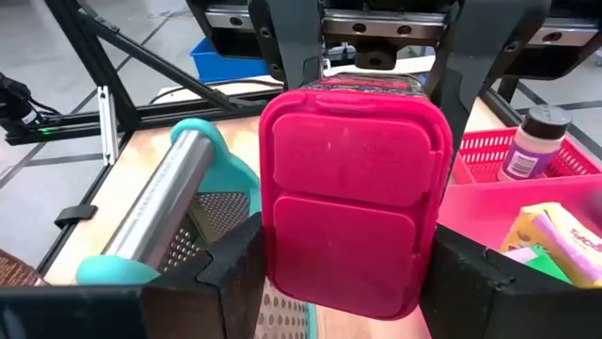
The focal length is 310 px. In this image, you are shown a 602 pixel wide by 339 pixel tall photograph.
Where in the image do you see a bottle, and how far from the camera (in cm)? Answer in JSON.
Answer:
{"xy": [527, 141], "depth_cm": 37.7}

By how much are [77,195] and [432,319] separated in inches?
24.17

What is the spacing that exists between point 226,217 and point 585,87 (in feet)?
8.982

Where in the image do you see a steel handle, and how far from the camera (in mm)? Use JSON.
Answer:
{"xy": [160, 217], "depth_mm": 145}

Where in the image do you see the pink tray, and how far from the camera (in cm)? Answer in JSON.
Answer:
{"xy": [489, 202], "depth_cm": 36.6}

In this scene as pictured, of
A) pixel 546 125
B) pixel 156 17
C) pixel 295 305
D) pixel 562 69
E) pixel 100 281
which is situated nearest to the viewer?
pixel 100 281

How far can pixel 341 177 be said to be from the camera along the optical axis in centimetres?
7.6

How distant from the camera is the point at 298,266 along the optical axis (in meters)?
0.091

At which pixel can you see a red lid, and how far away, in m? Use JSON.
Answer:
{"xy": [348, 198], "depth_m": 0.078}

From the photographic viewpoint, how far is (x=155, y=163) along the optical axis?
56.5 centimetres

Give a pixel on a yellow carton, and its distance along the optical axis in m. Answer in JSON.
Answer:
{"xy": [555, 235], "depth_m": 0.230}

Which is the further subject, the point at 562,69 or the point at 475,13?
the point at 562,69

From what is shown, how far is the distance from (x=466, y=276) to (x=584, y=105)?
2565mm

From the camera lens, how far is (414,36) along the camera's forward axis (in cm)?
13.5

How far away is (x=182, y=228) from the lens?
0.812 feet

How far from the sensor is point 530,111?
0.369 meters

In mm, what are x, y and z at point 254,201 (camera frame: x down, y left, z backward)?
(20, 32, -204)

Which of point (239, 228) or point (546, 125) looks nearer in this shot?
point (239, 228)

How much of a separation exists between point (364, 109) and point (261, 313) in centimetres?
16.2

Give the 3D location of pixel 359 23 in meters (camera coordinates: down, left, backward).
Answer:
(-0.066, -0.026, -0.135)

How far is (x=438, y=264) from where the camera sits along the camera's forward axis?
7.8 centimetres

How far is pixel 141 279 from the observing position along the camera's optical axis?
12.2 centimetres
